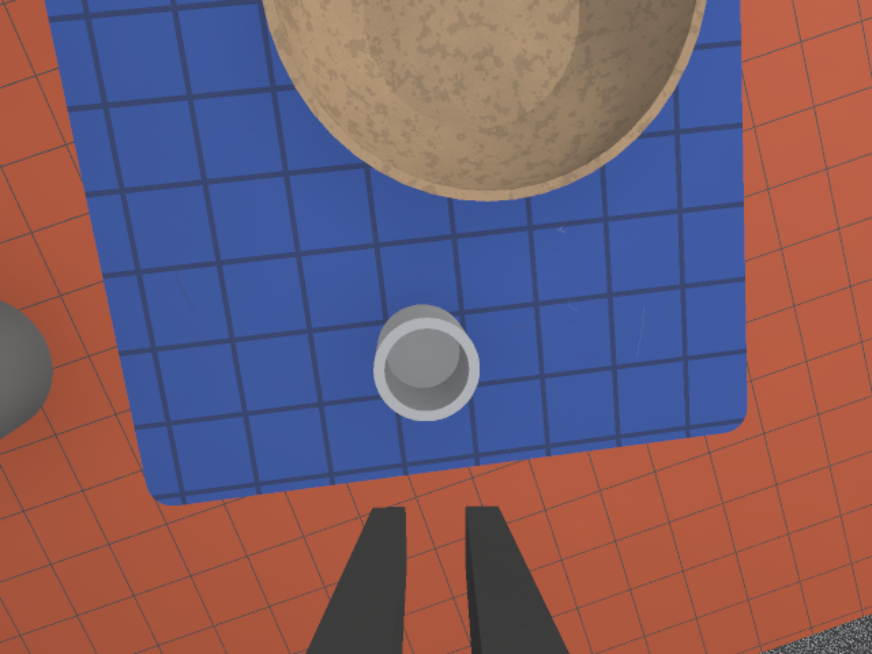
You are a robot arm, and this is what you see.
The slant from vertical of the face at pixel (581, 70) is 53 degrees.
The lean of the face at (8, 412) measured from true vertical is 3 degrees.
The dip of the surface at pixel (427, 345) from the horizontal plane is 0 degrees.
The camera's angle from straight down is 10 degrees.
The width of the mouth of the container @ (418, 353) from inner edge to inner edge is 28 mm.
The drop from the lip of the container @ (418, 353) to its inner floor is 29 mm.
